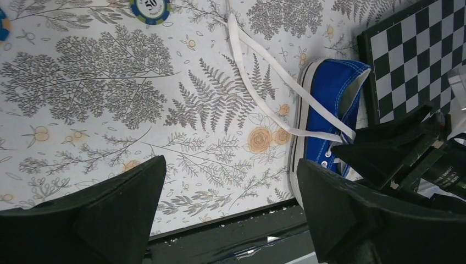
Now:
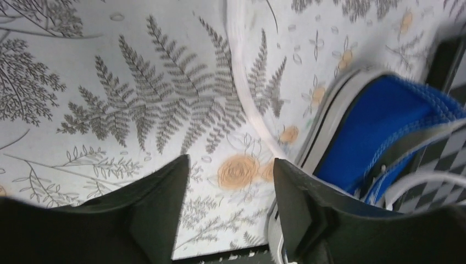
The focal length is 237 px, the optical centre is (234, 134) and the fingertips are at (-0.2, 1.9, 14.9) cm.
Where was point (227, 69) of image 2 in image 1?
[240, 76]
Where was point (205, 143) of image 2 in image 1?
[236, 122]
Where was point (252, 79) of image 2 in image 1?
[254, 79]
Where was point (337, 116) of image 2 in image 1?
[307, 90]
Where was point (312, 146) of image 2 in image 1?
[300, 113]
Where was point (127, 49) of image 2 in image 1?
[192, 75]
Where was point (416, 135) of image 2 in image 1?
[354, 85]
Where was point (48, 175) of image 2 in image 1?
[159, 152]
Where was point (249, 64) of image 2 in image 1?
[250, 71]
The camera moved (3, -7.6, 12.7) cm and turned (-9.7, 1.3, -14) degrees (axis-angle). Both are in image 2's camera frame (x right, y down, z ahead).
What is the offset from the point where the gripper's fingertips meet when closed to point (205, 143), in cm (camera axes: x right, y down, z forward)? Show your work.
In image 1: (236, 122)
Lens distortion: small
Corrected for the turn = (236, 122) rotated by (9.7, -1.3, 14) degrees = (239, 82)
Shift in y = 82 − 143 = -61 px
Pixels from centre = 82 − 134 = -52 px
Depth = (focal length × move down − pixels from centre × move ahead) / shift = (237 × (-7.6) − (-52) × 12.7) / (-61) = (-1801.2 − (-660.4)) / (-61) = -1140.8 / (-61) = 18.7 cm
Right of the camera = (x − centre x) × depth / focal length = (205 − 234) × 18.7 / 237 = -2.3 cm
Down from the camera = (y − centre y) × depth / focal length = (143 − 134) × 18.7 / 237 = 0.7 cm
From the fingertips = (right, down, depth) − fingertips = (-2.3, 0.7, 18.7) − (-0.2, 1.9, 14.9) = (-2.1, -1.2, 3.8) cm
Between the fingers? no
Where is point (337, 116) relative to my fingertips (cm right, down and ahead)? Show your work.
In image 1: (307, 90)
Lens distortion: small
Corrected for the turn = (307, 90) rotated by (9.7, -1.3, 14) degrees = (318, 67)
Shift in y = 67 − 116 = -49 px
Pixels from centre = 67 − 134 = -67 px
Depth = (focal length × move down − pixels from centre × move ahead) / shift = (237 × (-7.6) − (-67) × 12.7) / (-49) = (-1801.2 − (-850.9)) / (-49) = -950.3 / (-49) = 19.4 cm
Right of the camera = (x − centre x) × depth / focal length = (337 − 234) × 19.4 / 237 = 8.4 cm
Down from the camera = (y − centre y) × depth / focal length = (116 − 134) × 19.4 / 237 = -1.5 cm
From the fingertips = (right, down, depth) − fingertips = (8.4, -1.5, 19.4) − (-0.2, 1.9, 14.9) = (8.6, -3.4, 4.5) cm
Between the fingers? no
